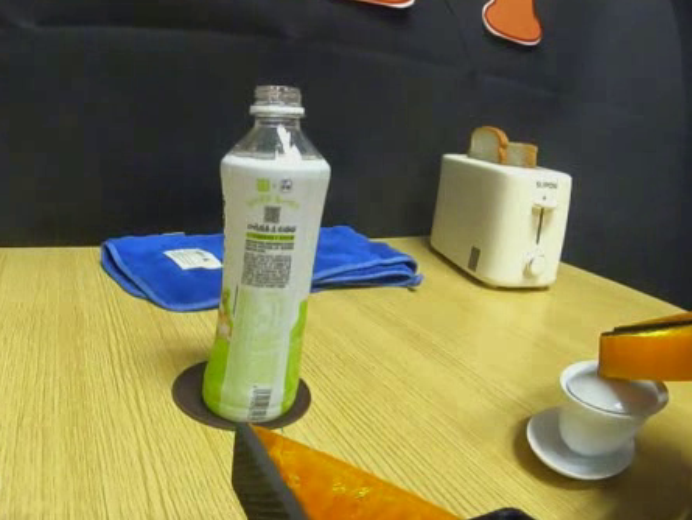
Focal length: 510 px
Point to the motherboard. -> No motherboard in this image.
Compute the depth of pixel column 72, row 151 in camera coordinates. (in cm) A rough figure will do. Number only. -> 55
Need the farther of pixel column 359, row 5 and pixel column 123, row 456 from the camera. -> pixel column 359, row 5
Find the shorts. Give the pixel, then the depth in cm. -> No shorts in view.
